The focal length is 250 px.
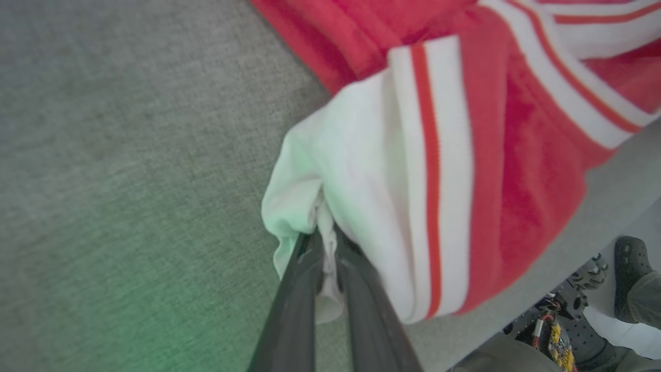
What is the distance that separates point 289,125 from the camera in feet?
0.285

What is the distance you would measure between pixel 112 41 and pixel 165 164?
0.129ft

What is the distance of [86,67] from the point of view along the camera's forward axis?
71 millimetres

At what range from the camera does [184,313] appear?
0.088 metres

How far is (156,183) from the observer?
0.079 meters

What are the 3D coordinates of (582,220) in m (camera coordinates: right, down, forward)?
(0.146, 0.024, 0.139)

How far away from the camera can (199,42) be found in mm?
77

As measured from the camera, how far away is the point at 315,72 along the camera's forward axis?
8.7 centimetres

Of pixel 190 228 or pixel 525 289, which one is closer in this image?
pixel 190 228

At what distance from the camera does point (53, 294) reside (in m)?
0.076

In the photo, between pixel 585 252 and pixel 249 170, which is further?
pixel 585 252

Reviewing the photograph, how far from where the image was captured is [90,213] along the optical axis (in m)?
0.075

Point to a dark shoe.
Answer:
[629,258]

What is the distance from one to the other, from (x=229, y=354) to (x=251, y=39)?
11.4 centimetres

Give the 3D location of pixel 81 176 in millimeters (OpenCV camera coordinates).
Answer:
(-75, -1, 73)

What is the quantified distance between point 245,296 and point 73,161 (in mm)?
70

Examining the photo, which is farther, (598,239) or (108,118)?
(598,239)
